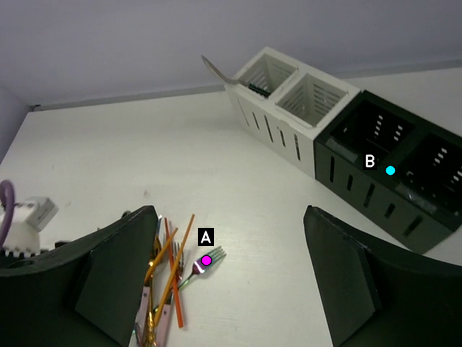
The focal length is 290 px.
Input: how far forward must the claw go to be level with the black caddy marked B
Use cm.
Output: 14.3 cm
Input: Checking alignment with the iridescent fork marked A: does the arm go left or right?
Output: left
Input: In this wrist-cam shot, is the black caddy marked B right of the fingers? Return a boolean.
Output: true
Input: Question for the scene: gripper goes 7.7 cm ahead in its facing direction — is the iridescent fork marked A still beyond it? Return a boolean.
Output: true
